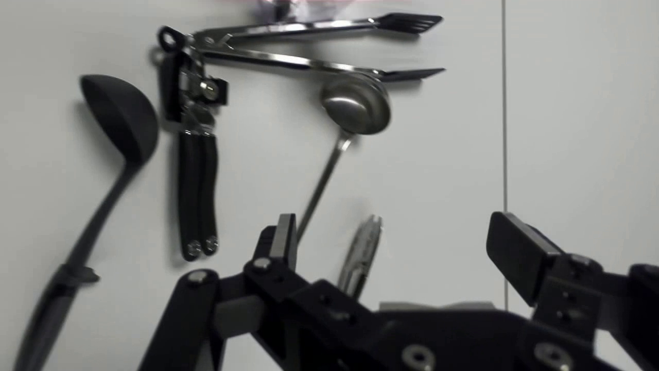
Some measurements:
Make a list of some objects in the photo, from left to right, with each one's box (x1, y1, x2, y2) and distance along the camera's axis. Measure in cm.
- black plastic ladle: [14, 75, 159, 371], 29.1 cm
- metal tongs: [158, 13, 444, 82], 37.9 cm
- metal tongs: [159, 51, 228, 261], 35.1 cm
- metal ladle: [297, 73, 391, 242], 42.1 cm
- silver metal tool: [337, 215, 383, 299], 46.0 cm

